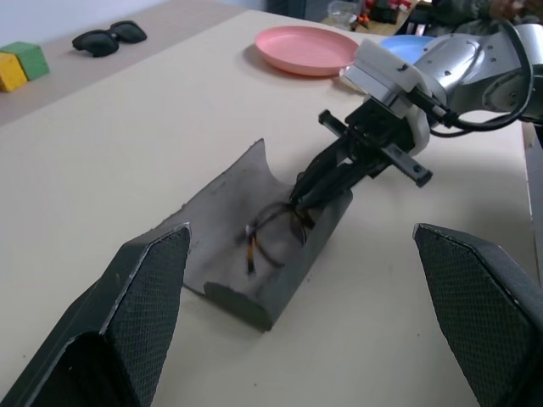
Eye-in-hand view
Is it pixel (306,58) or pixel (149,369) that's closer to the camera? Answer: Pixel (149,369).
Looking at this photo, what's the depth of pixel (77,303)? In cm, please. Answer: 6.3 centimetres.
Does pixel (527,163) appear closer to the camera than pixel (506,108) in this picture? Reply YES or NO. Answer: NO.
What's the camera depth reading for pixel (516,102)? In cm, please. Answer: 27.5 centimetres.
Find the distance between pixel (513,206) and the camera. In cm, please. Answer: 34.0 centimetres.
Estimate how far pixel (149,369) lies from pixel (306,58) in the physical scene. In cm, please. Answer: 60.4 centimetres.
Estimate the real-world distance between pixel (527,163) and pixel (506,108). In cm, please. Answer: 16.7 centimetres.
